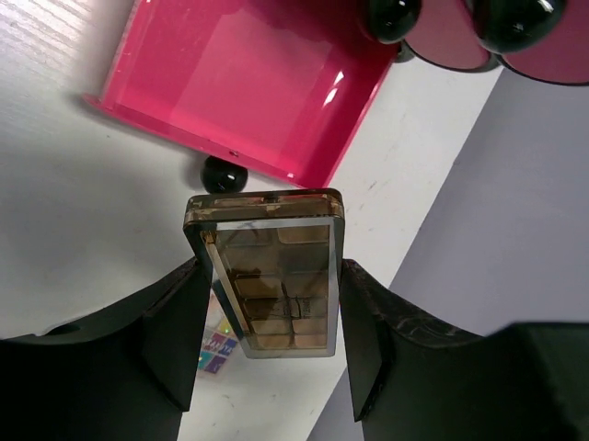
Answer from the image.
Operator: Tell me: the surface at <479, 163> or the surface at <87, 187>, which is nearer the camera? Answer in a sentence.
Robot: Of the two, the surface at <479, 163> and the surface at <87, 187>, the one nearest the camera is the surface at <87, 187>.
Operator: Can you tell how far the surface at <136, 277> is from the camera? Answer in a sentence.
Robot: The surface at <136, 277> appears at a camera distance of 24.9 centimetres.
Operator: Say how much deeper the surface at <293, 340> sits than the surface at <344, 281>. Answer in a sentence.
Robot: Relative to the surface at <344, 281>, the surface at <293, 340> is further back by 6.2 centimetres.
Operator: distance camera the surface at <23, 35>
Answer in a sentence.
Robot: The scene depth at the surface at <23, 35> is 16.2 centimetres.
Operator: How far off is the surface at <571, 71> from whoever took this picture? Answer in a sentence.
Robot: The estimated depth of the surface at <571, 71> from the camera is 17.9 centimetres.
Operator: Estimate, in the real 3D scene, the distance from the surface at <136, 277> to the surface at <571, 71>. Answer in a sentence.
Robot: The straight-line distance between the surface at <136, 277> and the surface at <571, 71> is 28.1 centimetres.
